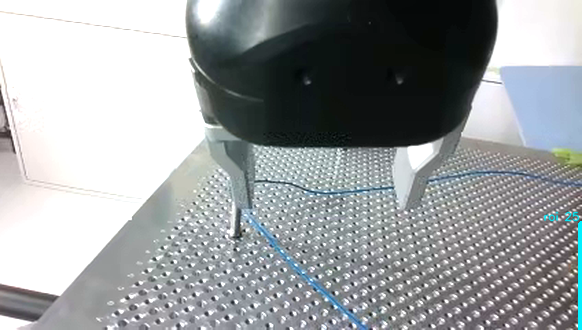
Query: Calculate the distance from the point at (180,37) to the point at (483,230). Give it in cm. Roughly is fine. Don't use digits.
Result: One hundred twelve centimetres
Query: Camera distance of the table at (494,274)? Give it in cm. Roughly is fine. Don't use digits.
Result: Fifty-one centimetres
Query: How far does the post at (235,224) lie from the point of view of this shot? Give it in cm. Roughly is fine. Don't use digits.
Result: Fifty centimetres
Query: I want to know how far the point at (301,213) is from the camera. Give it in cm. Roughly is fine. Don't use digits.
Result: Fifty-seven centimetres
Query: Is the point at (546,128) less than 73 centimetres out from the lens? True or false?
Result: False
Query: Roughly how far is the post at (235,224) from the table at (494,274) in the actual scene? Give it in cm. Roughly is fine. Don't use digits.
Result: Thirty-two centimetres
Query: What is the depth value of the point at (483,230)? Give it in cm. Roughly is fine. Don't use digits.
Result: Fifty-nine centimetres
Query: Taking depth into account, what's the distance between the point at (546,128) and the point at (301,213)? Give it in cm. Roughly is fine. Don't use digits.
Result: Eighty centimetres
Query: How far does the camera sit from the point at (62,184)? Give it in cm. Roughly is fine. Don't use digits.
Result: One hundred seventy-two centimetres
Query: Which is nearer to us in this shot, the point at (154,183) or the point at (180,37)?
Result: The point at (180,37)
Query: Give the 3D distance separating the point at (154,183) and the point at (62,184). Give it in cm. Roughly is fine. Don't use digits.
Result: Forty-one centimetres
